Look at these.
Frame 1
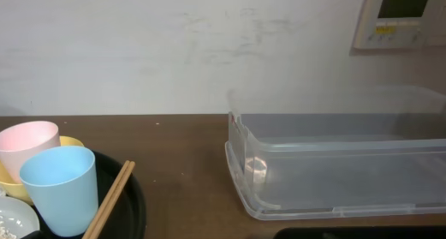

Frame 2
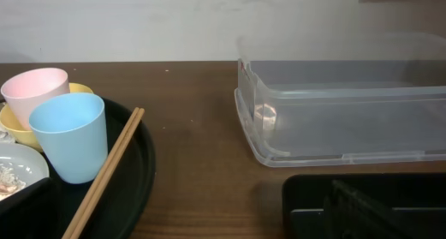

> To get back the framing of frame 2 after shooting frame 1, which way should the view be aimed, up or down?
down
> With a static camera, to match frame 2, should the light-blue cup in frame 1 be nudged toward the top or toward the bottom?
toward the top
